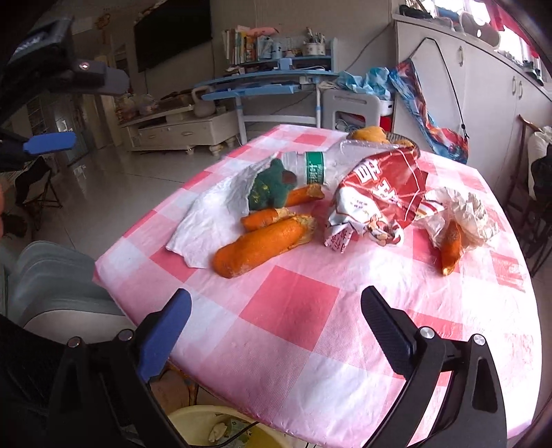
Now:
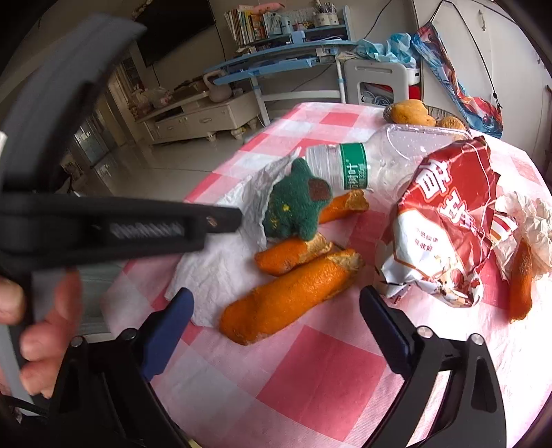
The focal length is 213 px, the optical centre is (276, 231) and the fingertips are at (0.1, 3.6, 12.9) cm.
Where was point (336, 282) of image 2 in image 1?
[298, 234]
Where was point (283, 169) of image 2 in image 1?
[264, 164]
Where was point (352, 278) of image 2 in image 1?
[309, 234]
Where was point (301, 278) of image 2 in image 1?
[274, 227]
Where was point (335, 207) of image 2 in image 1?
[299, 193]
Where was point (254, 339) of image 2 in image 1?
[239, 270]
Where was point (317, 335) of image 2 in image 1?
[284, 271]
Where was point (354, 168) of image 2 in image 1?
[314, 167]
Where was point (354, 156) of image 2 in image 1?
[315, 159]
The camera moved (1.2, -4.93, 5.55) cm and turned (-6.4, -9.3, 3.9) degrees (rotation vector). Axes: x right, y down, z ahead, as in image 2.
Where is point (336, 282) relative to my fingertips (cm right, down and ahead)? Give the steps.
In image 1: (298, 234)
Lens distortion: small
Without the rotation = (298, 234) rotated by (6.4, 9.3, -3.9) degrees = (333, 207)
Disparity in y = 207 - 282 = -75 px
Pixels from centre = 207 - 231 = -24 px
Depth = (focal length * move down - pixels from centre * move ahead) / disparity = (213 * (-4.93) - (-24) * 5.55) / (-75) = (-1050.09 - (-133.2)) / (-75) = -916.89 / (-75) = 12.2 cm
Right of the camera: about 3.6 cm
Down from the camera: about 3.1 cm
From the fingertips = (right, down, depth) - fingertips = (3.6, 3.1, 12.2) - (0.1, 3.6, 12.9) = (3.5, -0.5, -0.7) cm
Would the fingertips close on that exact spot? maybe
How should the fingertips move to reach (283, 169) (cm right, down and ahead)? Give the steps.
In image 1: (264, 164)
Lens distortion: small
Without the rotation = (264, 164) rotated by (6.4, 9.3, -3.9) degrees = (293, 136)
Disparity in y = 136 - 169 = -33 px
Pixels from centre = 136 - 231 = -95 px
Depth = (focal length * move down - pixels from centre * move ahead) / disparity = (213 * (-4.93) - (-95) * 5.55) / (-33) = (-1050.09 - (-527.25)) / (-33) = -522.84 / (-33) = 15.8 cm
Right of the camera = (x - centre x) * depth / focal length = (283 - 276) * 15.8 / 213 = 0.5 cm
Down from the camera = (y - centre y) * depth / focal length = (169 - 231) * 15.8 / 213 = -4.6 cm
From the fingertips = (right, down, depth) - fingertips = (0.5, -4.6, 15.8) - (0.1, 3.6, 12.9) = (0.4, -8.2, 2.9) cm
Would the fingertips close on that exact spot? no
